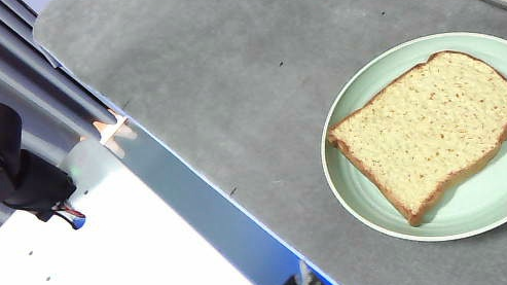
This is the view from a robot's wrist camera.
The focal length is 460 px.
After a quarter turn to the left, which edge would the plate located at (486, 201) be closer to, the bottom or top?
Top
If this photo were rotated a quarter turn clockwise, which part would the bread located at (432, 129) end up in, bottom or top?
Bottom
